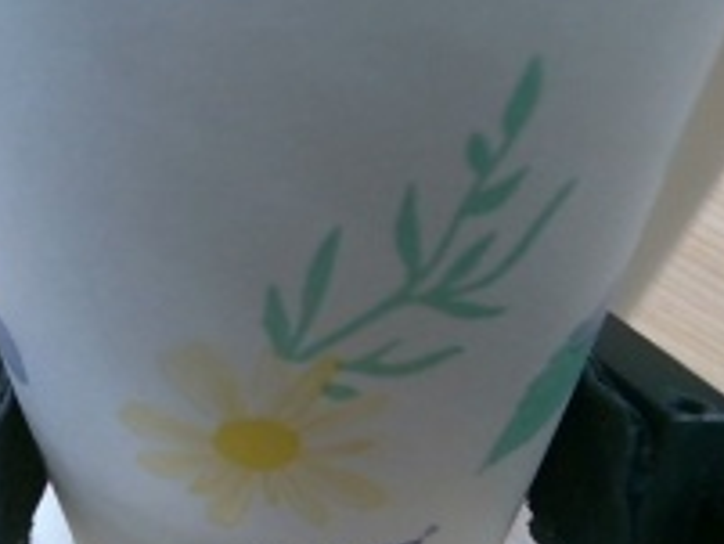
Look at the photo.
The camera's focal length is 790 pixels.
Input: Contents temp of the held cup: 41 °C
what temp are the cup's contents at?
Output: The cup's contents are at 41 °C.
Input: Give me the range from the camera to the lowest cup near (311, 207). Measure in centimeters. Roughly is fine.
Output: Roughly 4 cm from the viewpoint.
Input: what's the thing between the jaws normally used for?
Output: Holding drinks
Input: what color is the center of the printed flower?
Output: The flower's center is yellow.
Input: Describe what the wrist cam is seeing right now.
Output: A pale cup with a printed floral design fills most of the view, between dark gripper parts at the left and right edges. A light wood-look surface shows on the right.
